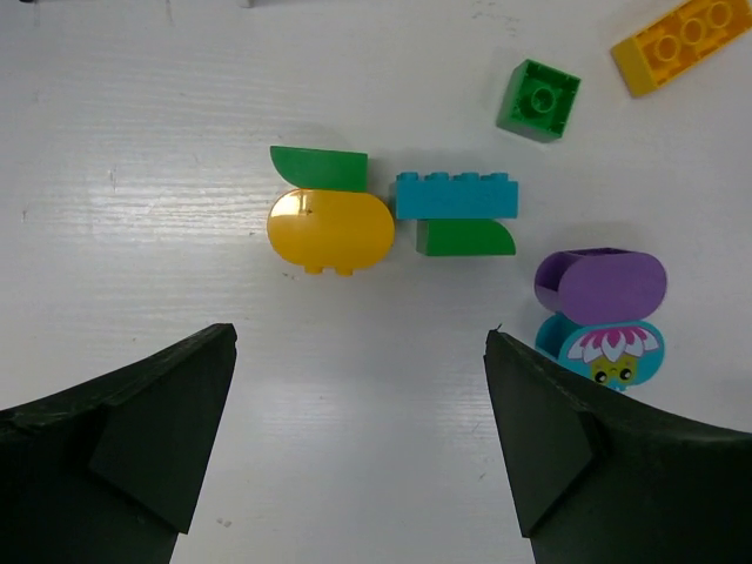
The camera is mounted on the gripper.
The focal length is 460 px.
To grasp the yellow rounded lego at [320, 229], the gripper must open about 38 mm.
The actual length of the yellow rounded lego at [320, 229] is close to 64 mm.
The physical width of the green lego at [542, 93] comes out to 35 mm.
The distance from the camera to the green lego at [542, 93] is 243 mm.
